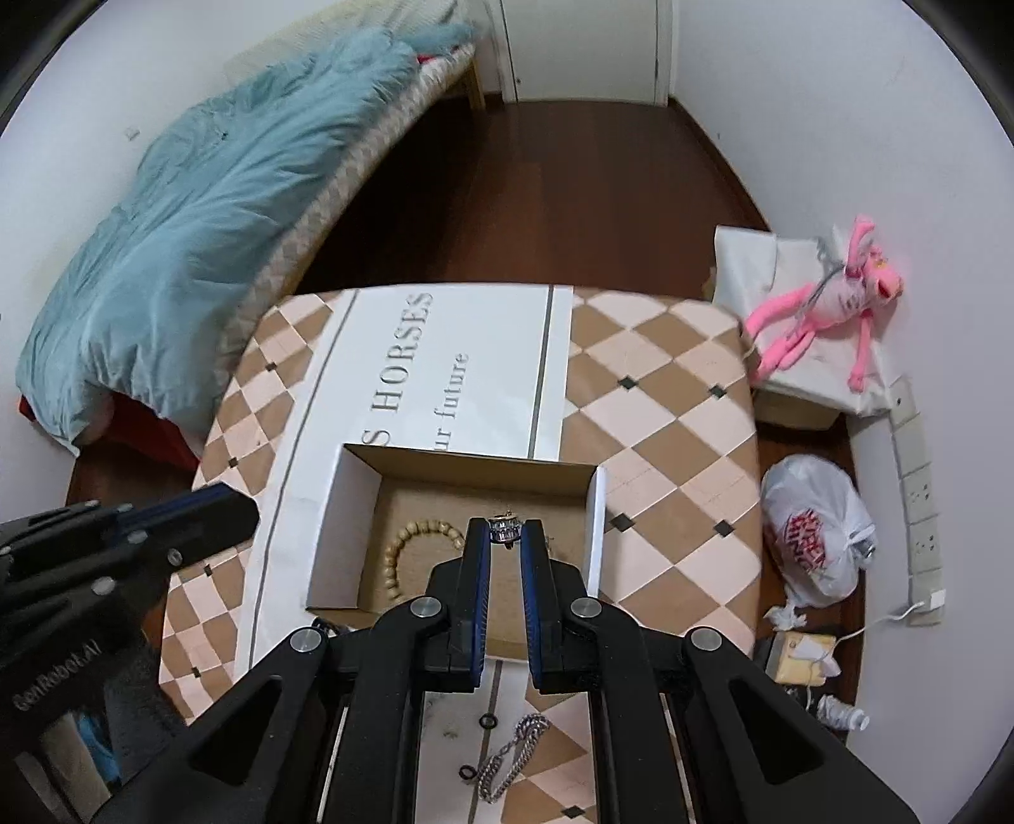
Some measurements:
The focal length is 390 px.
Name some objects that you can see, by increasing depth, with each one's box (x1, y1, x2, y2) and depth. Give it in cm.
silver chain bracelet: [476, 714, 551, 803]; 22.4 cm
wooden bead bracelet: [384, 520, 465, 602]; 28.7 cm
cardboard box: [306, 444, 606, 660]; 30.3 cm
white plastic bag: [761, 455, 875, 629]; 45.9 cm

